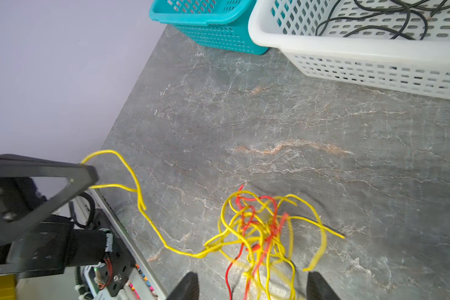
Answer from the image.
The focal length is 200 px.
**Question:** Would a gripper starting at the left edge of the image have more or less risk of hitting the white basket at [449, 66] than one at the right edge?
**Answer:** less

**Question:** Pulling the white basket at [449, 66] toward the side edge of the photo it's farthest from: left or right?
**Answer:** left

